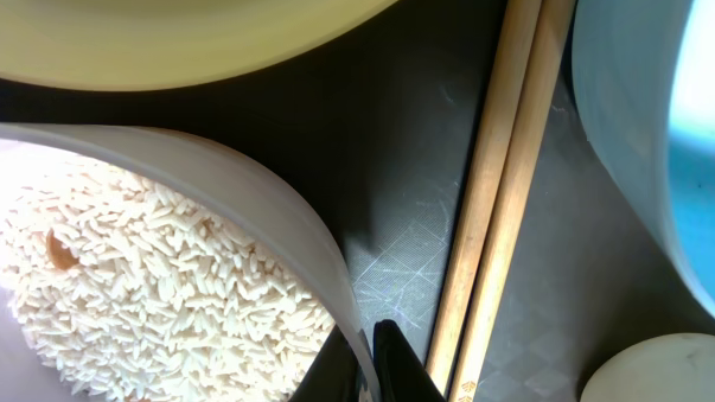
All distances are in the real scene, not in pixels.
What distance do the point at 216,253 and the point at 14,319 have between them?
63 mm

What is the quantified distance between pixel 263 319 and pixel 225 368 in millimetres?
23

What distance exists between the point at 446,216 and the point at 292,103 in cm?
5.1

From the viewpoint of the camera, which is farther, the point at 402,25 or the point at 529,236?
the point at 529,236

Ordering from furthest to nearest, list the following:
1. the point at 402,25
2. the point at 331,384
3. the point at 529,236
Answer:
1. the point at 529,236
2. the point at 402,25
3. the point at 331,384

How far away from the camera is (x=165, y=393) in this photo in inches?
4.76

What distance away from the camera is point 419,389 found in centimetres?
6.0

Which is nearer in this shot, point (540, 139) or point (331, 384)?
point (331, 384)

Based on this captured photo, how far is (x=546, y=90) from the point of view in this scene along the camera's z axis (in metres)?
0.087

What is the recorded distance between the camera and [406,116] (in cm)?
9.4

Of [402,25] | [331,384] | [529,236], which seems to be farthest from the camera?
[529,236]

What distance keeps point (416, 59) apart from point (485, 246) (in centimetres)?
5.3

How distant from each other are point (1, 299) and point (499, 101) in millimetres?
144

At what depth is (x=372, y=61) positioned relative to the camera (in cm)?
8.9

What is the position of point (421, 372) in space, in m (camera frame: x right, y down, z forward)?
(0.011, 0.029, 0.065)

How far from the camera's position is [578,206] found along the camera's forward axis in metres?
0.106

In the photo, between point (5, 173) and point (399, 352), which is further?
point (5, 173)

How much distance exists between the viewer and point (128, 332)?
11.2 centimetres

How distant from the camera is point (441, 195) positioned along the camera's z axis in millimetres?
104

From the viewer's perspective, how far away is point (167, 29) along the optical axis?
7.7 cm

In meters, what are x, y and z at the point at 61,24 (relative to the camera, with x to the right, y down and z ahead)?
(-0.058, -0.035, 0.076)

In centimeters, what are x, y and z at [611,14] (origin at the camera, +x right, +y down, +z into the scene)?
(4.3, -3.2, 6.5)

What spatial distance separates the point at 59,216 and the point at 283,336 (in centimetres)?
6.8
